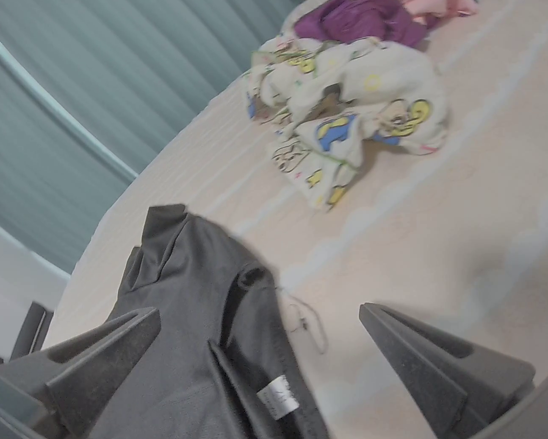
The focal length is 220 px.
Q1. Depth estimate for the spot at (x=233, y=319), please. (Unit: cm) Leave out the unit.
A1. 14.9

Q2. From this vantage point, how far off is the spot at (x=423, y=90)? (Unit: cm) Leave out the unit.
A2. 11.7

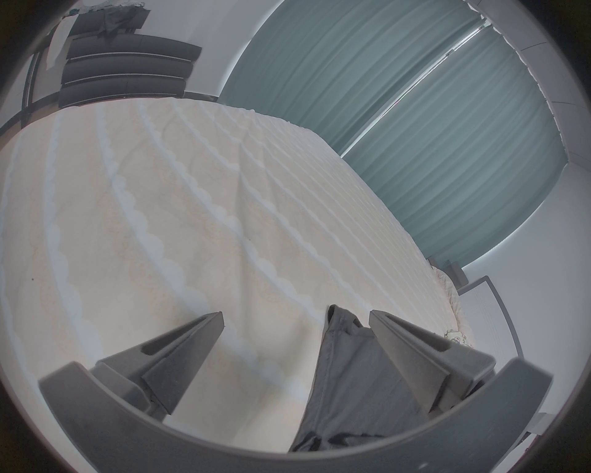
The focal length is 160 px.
Q3. Depth estimate for the spot at (x=380, y=177), please. (Unit: cm) Leave out the unit.
A3. 125.5

Q4. From this vantage point, how far off is the spot at (x=198, y=239)? (Unit: cm) Leave out the unit.
A4. 13.6

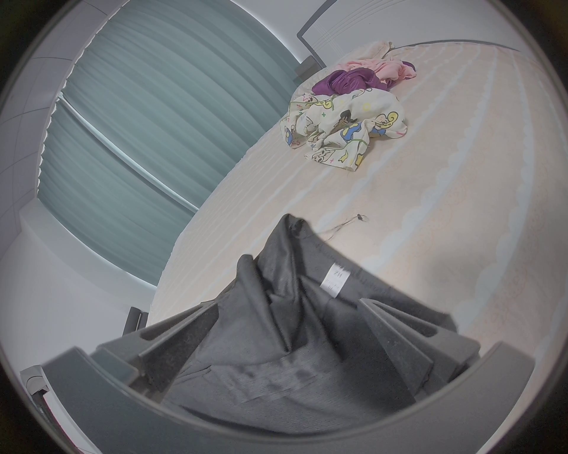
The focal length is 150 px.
Q5. Depth estimate for the spot at (x=215, y=233), please. (Unit: cm) Leave out the unit.
A5. 45.2

Q6. From this vantage point, how far off is the spot at (x=341, y=226)? (Unit: cm) Leave out the unit.
A6. 15.6

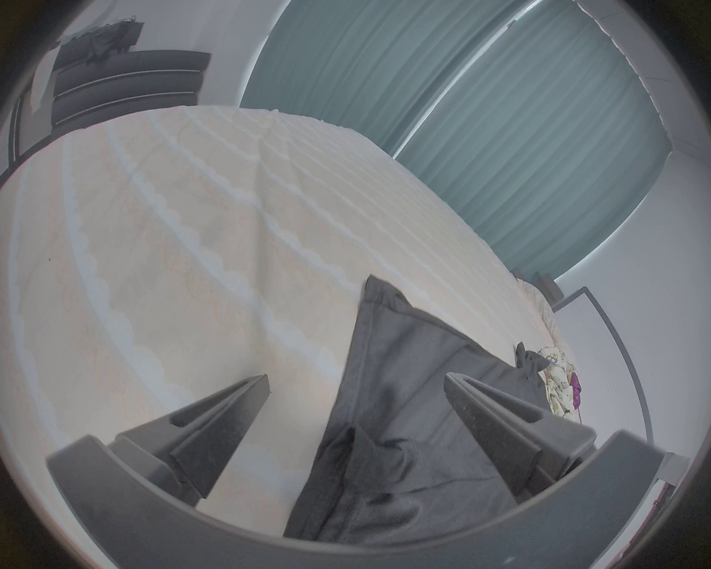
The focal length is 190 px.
Q7. Depth estimate for the spot at (x=239, y=196), please. (Unit: cm) Leave out the unit.
A7. 17.4

Q8. From this vantage point, how far off is the spot at (x=194, y=376)? (Unit: cm) Leave out the unit.
A8. 7.9

